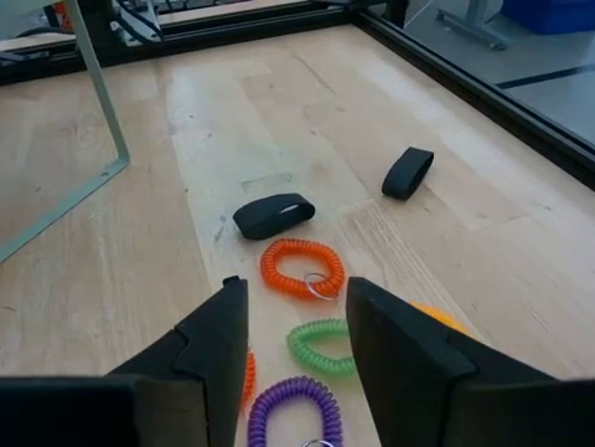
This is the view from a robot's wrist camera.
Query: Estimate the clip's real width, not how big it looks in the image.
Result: 0.029 m.
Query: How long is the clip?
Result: 0.053 m.
